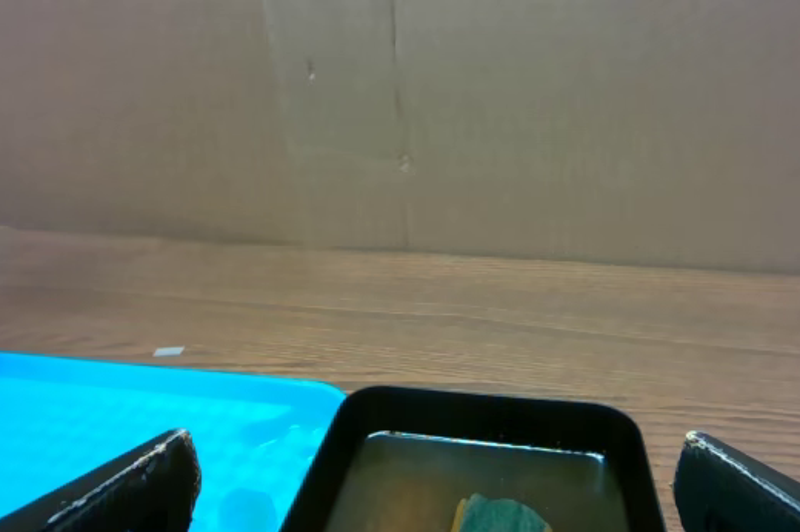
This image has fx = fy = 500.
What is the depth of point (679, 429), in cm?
35.4
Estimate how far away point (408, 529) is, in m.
0.283
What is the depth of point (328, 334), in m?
0.481
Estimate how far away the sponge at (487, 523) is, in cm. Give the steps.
Real size ≈ 4.8 cm
Endpoints: (453, 523), (546, 523)
Size in the image = 546 - 453 = 93 px
Depth = focal length · real size / size in the image = 500 · 4.8 / 93 = 25.8 cm
